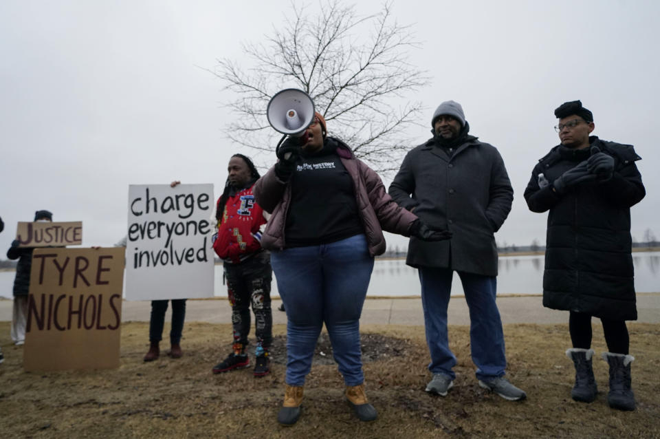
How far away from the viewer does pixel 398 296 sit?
9.59 meters

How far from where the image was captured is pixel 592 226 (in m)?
2.56

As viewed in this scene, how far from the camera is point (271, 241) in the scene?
2303 mm

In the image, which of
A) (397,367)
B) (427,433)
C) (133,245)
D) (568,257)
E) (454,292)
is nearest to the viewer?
(427,433)

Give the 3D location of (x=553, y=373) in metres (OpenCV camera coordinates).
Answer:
(1.78, 1.23, 3.17)

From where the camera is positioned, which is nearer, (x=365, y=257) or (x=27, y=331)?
(x=365, y=257)

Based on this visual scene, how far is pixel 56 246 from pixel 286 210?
3925 millimetres

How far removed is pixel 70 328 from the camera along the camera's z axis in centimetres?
369

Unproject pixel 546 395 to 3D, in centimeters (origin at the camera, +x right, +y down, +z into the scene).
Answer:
(143, 117, 263)

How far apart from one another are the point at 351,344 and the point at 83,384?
2363 mm

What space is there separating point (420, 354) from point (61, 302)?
11.3ft

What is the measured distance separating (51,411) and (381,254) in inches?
93.9

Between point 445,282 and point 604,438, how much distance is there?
1.18 m

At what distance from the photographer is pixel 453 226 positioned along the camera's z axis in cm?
266

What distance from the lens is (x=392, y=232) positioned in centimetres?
249

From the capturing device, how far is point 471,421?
2250 millimetres

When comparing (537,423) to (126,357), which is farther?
(126,357)

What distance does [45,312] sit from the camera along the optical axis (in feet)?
12.1

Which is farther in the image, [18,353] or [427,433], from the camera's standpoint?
[18,353]

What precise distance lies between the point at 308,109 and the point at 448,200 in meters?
1.15

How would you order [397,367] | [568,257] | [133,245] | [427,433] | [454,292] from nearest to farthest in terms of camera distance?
[427,433] < [568,257] < [397,367] < [133,245] < [454,292]

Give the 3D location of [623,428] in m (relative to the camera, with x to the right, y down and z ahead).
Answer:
(1.57, 1.12, 2.13)

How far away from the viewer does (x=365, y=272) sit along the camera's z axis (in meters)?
2.36
